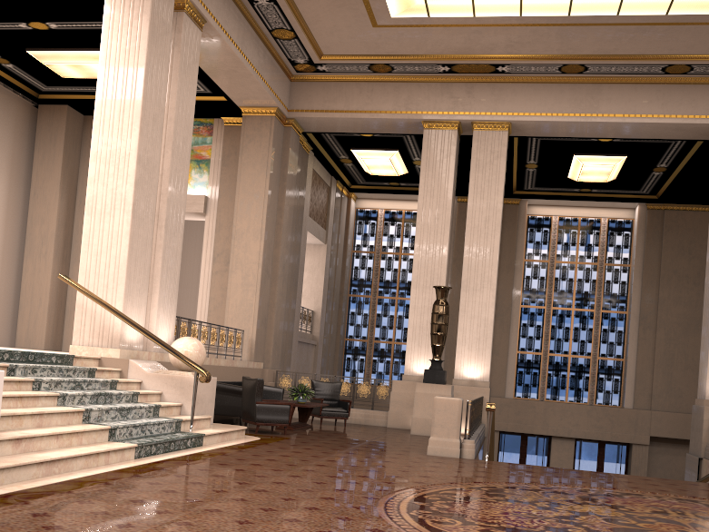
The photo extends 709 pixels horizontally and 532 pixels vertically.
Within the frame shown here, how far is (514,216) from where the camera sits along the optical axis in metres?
23.1

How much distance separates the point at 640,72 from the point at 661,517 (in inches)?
437

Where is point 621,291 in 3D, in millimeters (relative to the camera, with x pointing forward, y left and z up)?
(22798, -7561, -746)

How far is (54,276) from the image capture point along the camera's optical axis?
17.5 m

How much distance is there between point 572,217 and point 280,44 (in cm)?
1111

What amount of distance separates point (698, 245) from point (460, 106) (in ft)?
30.5

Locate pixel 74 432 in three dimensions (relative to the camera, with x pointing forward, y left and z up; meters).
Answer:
(7.20, 2.57, -1.53)

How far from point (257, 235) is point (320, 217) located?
493cm

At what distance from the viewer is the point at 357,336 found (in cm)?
2403

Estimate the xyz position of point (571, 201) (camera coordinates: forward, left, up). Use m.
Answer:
(22.81, -6.08, 1.80)

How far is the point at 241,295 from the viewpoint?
53.9 feet

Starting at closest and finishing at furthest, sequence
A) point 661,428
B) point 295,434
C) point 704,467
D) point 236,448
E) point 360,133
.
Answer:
point 236,448 < point 295,434 < point 704,467 < point 360,133 < point 661,428

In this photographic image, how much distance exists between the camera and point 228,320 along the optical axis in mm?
16398

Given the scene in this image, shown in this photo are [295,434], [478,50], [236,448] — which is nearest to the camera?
[236,448]

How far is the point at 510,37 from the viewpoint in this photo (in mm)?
14976

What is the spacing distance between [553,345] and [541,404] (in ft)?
6.50

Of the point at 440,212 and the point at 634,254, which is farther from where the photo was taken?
the point at 634,254

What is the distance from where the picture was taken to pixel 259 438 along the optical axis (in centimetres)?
1100

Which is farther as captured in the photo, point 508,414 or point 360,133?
point 508,414

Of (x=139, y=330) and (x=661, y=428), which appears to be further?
(x=661, y=428)

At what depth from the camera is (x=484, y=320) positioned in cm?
1613

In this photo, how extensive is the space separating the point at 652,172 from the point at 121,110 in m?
13.7

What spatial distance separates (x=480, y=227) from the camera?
16425mm
